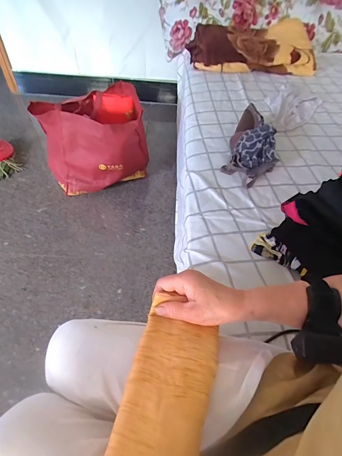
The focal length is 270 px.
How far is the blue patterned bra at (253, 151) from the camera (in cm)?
69.9
